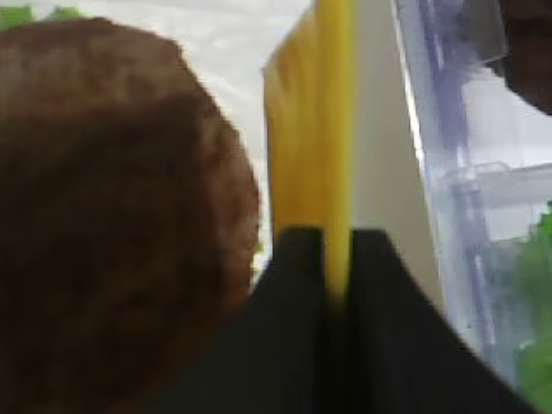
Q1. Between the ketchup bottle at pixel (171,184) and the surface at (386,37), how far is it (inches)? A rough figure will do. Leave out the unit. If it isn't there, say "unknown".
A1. unknown

